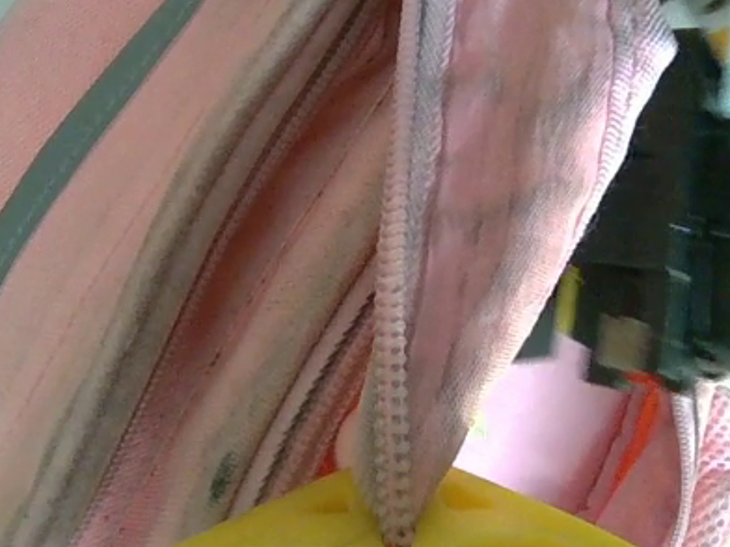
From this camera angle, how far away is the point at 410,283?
3.07 inches

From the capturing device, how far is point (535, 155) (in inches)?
3.38

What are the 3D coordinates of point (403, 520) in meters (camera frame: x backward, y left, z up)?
(-0.075, -0.004, -0.025)

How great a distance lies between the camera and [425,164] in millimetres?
82

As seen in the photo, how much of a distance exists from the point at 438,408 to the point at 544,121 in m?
0.036

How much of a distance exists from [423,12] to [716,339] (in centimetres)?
9.2

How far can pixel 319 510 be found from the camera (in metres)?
0.080

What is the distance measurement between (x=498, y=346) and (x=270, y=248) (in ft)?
0.141

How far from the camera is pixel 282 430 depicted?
0.339 ft

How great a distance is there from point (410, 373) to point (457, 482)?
0.017 meters

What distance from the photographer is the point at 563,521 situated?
76 mm

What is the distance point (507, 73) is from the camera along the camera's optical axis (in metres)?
0.088

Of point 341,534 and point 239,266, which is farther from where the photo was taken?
point 239,266

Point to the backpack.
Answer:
(114,214)

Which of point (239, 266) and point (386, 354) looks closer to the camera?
point (386, 354)

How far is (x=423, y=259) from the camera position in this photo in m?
0.080

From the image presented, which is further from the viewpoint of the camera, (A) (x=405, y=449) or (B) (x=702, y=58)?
(B) (x=702, y=58)

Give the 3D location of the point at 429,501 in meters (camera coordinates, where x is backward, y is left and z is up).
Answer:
(-0.081, -0.007, -0.025)
